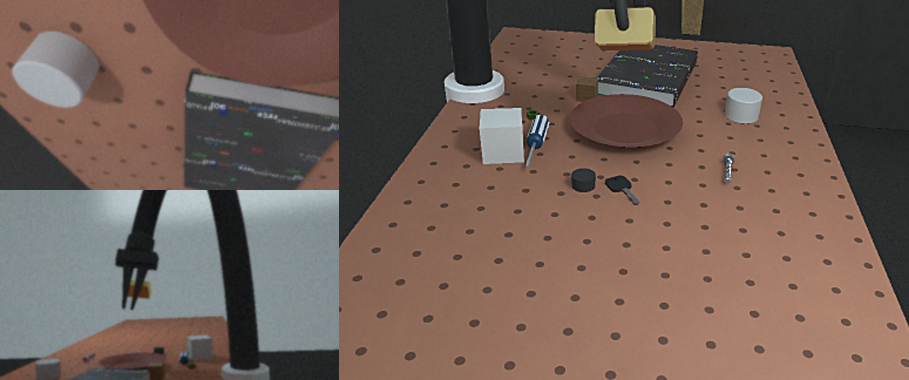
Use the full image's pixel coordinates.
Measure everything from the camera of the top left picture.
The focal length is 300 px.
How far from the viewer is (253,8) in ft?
0.612

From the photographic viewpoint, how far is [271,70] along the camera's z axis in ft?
0.676

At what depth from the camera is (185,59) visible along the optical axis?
24.1 cm

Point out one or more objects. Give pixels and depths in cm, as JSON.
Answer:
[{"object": "book", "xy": [254, 137], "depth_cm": 26.0}, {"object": "cylinder", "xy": [57, 70], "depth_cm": 23.4}]

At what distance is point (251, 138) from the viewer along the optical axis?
0.860 ft

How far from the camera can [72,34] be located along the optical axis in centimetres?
25.4

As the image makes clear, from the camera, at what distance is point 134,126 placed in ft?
1.108

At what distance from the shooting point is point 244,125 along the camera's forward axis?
0.819 ft

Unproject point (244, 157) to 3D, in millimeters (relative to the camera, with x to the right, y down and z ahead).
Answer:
(78, 63, 291)

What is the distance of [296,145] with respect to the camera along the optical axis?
0.835 feet
